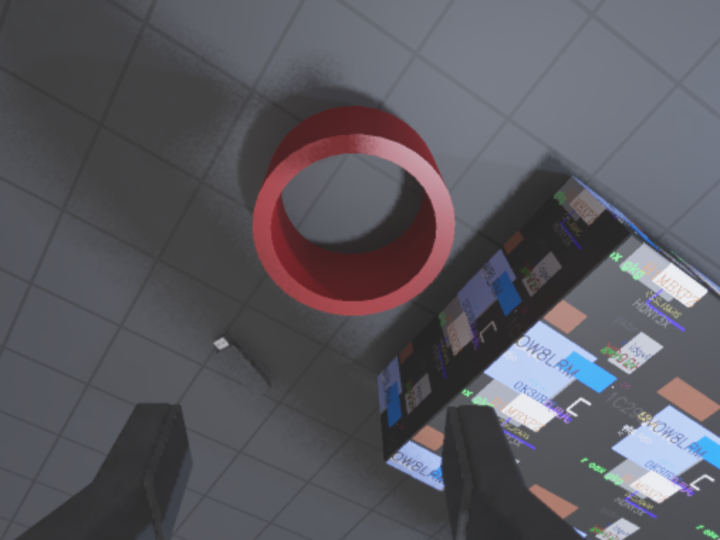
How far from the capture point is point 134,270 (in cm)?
31.1

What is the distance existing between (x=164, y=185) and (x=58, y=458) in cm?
23.9

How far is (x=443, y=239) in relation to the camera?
252 mm

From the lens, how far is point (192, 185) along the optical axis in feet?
0.94

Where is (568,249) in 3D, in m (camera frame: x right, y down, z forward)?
(0.097, -0.010, 0.259)

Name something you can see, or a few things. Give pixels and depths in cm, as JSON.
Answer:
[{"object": "box", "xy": [605, 387], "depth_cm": 27.3}]

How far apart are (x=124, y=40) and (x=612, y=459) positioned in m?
0.33

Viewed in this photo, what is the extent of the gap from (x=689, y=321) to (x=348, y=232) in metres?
0.17

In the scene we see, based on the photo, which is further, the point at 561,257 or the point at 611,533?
the point at 611,533

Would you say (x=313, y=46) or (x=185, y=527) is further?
(x=185, y=527)

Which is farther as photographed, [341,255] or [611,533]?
[611,533]

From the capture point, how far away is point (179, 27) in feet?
0.80

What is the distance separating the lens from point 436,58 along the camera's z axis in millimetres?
256

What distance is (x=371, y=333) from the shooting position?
1.110ft

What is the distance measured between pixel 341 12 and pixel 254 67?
0.159 feet

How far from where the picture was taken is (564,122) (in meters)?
0.27

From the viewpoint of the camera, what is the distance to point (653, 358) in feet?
0.87

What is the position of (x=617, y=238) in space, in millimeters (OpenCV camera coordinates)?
(109, -14, 236)
